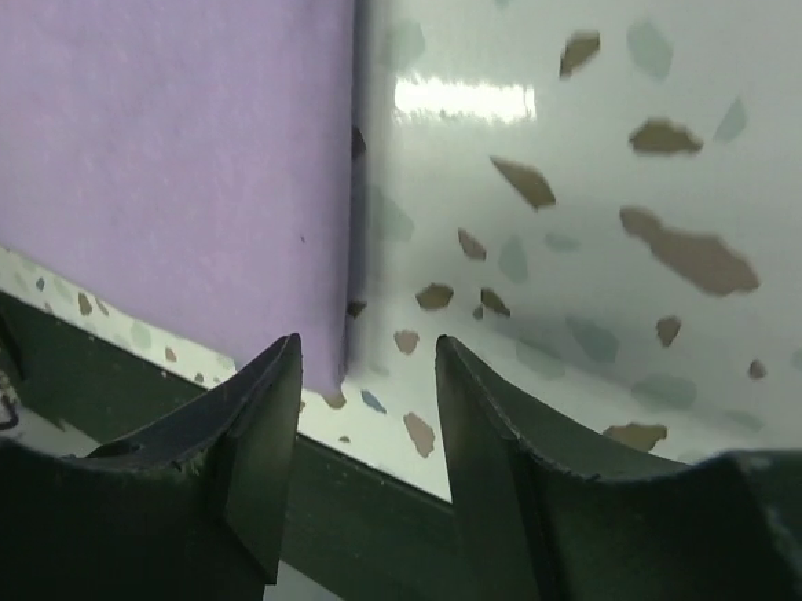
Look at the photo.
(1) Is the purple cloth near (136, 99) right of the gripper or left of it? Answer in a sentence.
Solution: The side of the gripper that the purple cloth near (136, 99) is on is the left.
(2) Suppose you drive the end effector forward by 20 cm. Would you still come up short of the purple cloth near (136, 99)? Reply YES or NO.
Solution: NO
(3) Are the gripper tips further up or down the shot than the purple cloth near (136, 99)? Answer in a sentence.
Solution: The gripper tips are further down in the shot.
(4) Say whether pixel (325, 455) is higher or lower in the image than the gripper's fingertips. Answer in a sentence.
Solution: Pixel (325, 455) is lower in the image.
